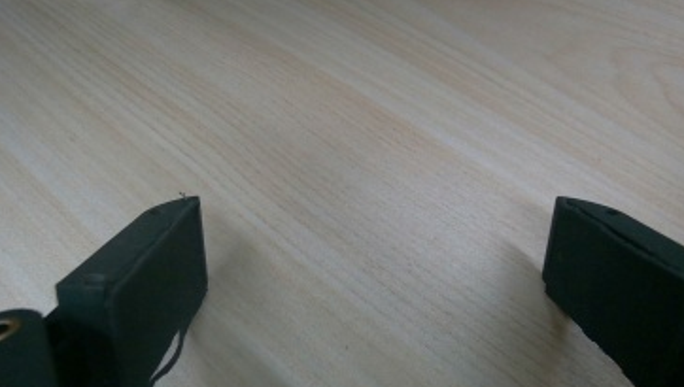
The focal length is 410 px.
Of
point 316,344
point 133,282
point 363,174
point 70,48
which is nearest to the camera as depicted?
point 133,282

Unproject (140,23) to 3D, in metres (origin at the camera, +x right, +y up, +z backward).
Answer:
(-0.072, 0.061, -0.145)

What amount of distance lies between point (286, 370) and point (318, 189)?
47mm

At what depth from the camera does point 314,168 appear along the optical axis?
11.7cm

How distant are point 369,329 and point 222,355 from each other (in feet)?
0.11

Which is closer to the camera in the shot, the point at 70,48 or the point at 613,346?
the point at 613,346

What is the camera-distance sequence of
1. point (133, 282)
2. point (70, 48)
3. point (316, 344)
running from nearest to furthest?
point (133, 282) < point (316, 344) < point (70, 48)

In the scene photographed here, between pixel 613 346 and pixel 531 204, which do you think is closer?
pixel 613 346

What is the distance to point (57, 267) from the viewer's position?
0.339 feet

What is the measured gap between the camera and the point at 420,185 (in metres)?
0.12

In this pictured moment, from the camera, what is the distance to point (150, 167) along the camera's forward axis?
11.7 cm

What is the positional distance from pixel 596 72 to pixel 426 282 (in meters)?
0.09

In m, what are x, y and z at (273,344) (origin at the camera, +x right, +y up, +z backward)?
(-0.016, -0.035, -0.095)

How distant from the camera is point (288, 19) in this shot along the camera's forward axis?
0.479 feet

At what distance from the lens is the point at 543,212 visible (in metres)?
0.11

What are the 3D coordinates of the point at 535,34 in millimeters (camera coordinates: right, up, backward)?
(68, 56, -143)

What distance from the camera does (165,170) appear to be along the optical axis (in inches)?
4.60

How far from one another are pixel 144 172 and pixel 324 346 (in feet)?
0.23

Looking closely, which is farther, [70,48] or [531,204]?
[70,48]

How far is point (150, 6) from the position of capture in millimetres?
149

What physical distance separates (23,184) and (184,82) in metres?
0.06

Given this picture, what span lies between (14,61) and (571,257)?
6.94 inches

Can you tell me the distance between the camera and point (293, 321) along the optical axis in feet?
0.32
